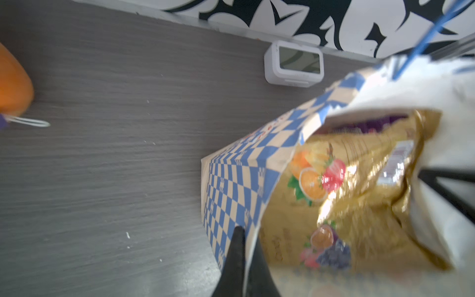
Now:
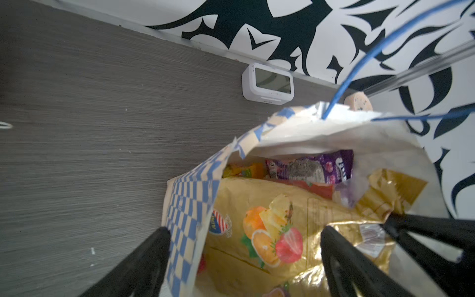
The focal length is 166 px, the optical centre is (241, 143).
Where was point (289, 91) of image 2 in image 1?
[317, 71]
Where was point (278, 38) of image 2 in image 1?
[306, 9]
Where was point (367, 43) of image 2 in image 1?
[422, 3]
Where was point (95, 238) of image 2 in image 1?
[129, 224]
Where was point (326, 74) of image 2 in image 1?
[364, 47]
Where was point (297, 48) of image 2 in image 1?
[329, 18]
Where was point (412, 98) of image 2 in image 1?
out of view
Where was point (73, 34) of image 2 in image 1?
[94, 28]
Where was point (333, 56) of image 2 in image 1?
[374, 24]
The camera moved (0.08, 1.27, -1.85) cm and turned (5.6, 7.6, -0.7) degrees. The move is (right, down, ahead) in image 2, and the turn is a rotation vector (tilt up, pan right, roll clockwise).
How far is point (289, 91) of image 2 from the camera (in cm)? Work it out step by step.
Match in image 1: (317, 71)
Lens distortion: small, but non-square pixels can throw off triangulation
Estimated depth ≈ 44.2 cm
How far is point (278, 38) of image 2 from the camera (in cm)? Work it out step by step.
Match in image 1: (306, 9)
Lens distortion: small, but non-square pixels can throw off triangulation
Estimated depth ≈ 44.4 cm
